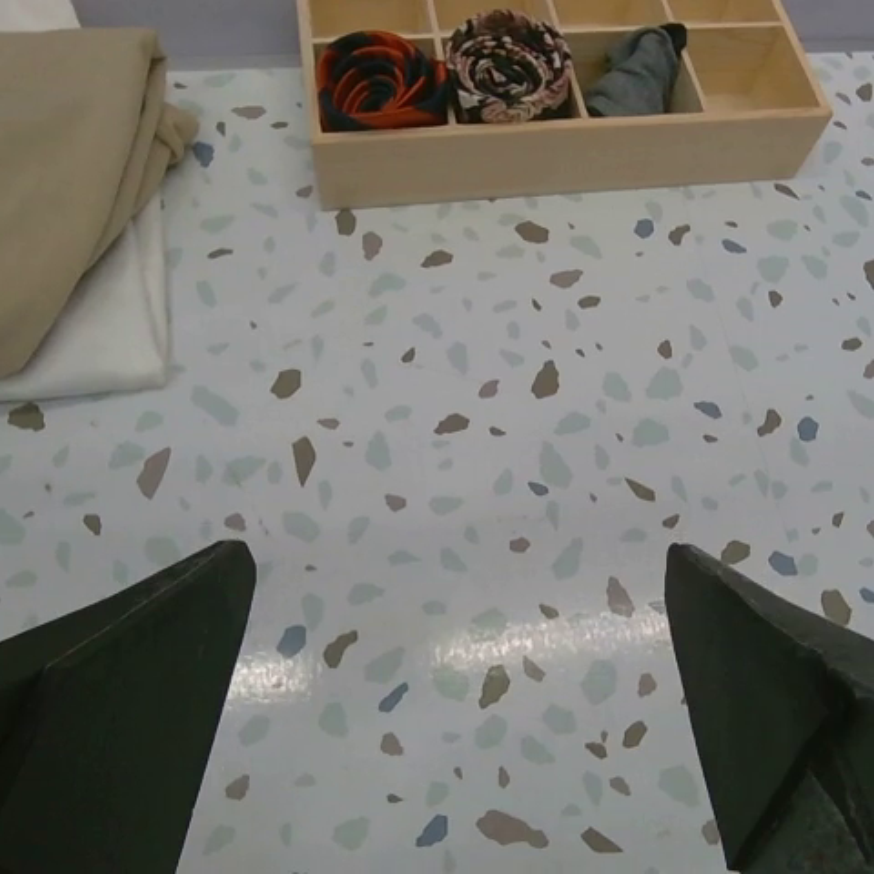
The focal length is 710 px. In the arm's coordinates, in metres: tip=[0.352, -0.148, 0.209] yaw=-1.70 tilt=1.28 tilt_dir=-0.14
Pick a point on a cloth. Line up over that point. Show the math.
Cloth: at (510, 62)
Where the gripper would land: (448, 677)
Gap right in the image ≈ 0.026 m
Gap up in the image ≈ 0.335 m
Image right, in the arm's axes = (cos(yaw), sin(yaw)) = (cos(-1.70), sin(-1.70)) = (-0.129, -0.992)
Image up, in the arm's axes = (-sin(yaw), cos(yaw)) = (0.992, -0.129)
Move = gap right × image right + gap up × image up = 0.026 × (-0.129, -0.992) + 0.335 × (0.992, -0.129) = (0.329, -0.069) m
Goal = tip + move = (0.352, -0.148) + (0.329, -0.069) = (0.681, -0.217) m
Distance to move = √(0.329² + (-0.069)²) = 0.336 m
Already lined up (within 0.02 m)? 0.336 ≥ 0.02, so no
